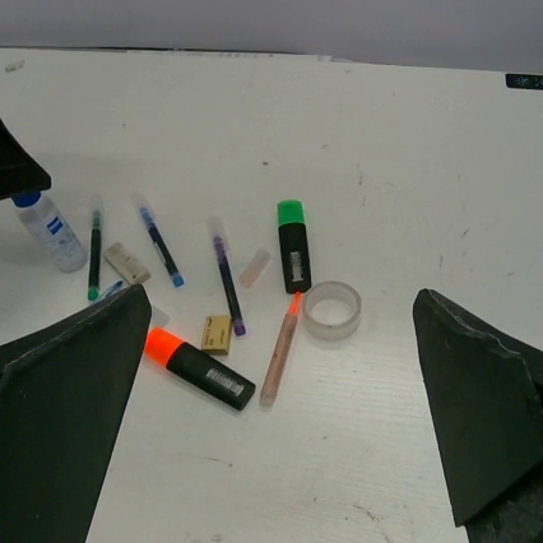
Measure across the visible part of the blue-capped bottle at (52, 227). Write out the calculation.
Physical size ≈ 3.2 cm
Opposite edges: (36, 240), (65, 219)
Size in pixels = √((65 − 36)² + (240 − 219)²) = 36 px
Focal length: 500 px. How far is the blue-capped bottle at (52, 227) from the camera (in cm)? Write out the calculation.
Depth = focal length × physical size ÷ size in pixels = 500 × 3.2 ÷ 36 = 44.4 cm
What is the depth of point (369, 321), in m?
0.435
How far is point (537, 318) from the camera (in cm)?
42.5
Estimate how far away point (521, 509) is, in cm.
8.0
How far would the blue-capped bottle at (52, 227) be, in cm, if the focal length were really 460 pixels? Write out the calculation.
Depth = focal length × physical size ÷ size in pixels = 460 × 3.2 ÷ 36 = 40.9 cm
